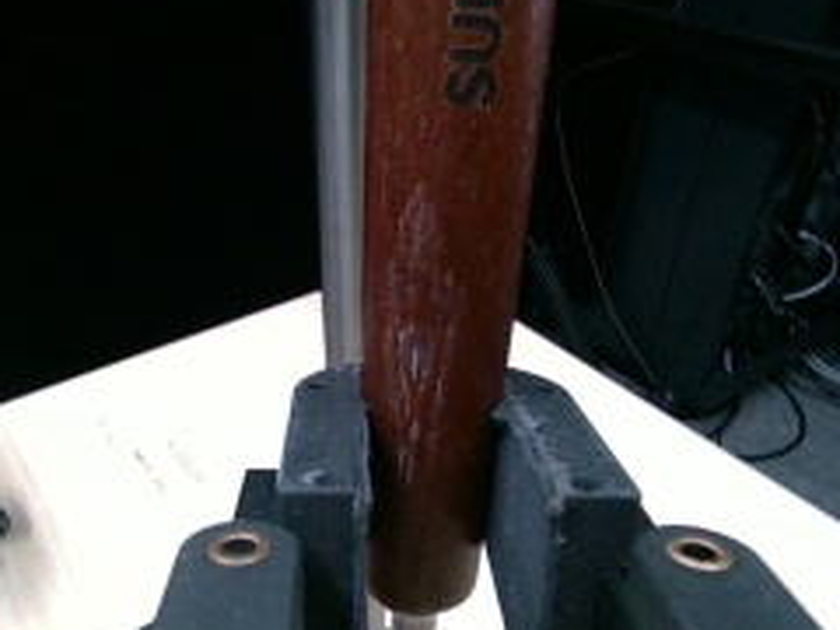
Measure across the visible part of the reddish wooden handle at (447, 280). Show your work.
Physical size ~ 1.6 cm
Opposite edges: (367, 279), (517, 282)
Size in the image = sqrt((517 - 367)**2 + (282 - 279)**2) = 150 px
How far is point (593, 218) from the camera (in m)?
1.564
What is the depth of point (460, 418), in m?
0.087
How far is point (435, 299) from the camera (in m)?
0.080
